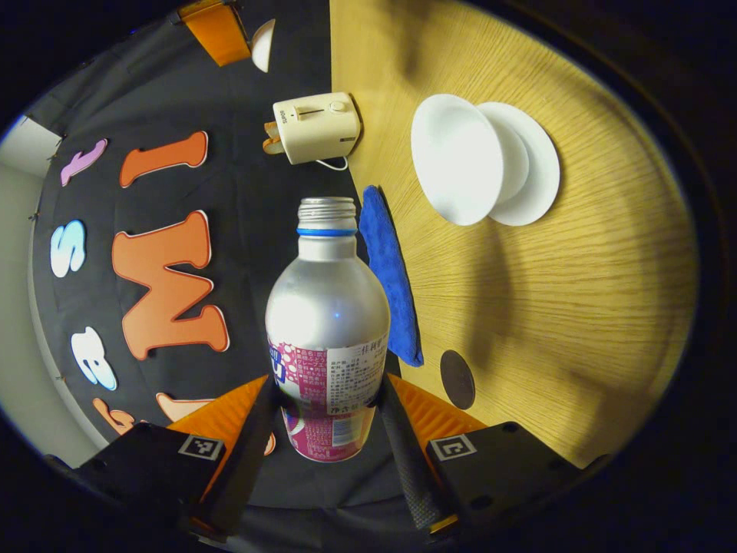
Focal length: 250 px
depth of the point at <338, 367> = 9.2 centimeters
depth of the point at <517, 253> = 16.1 centimeters
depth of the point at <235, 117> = 42.5 centimeters
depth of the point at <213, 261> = 47.9 centimeters
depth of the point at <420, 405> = 10.0 centimeters
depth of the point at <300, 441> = 10.9 centimeters
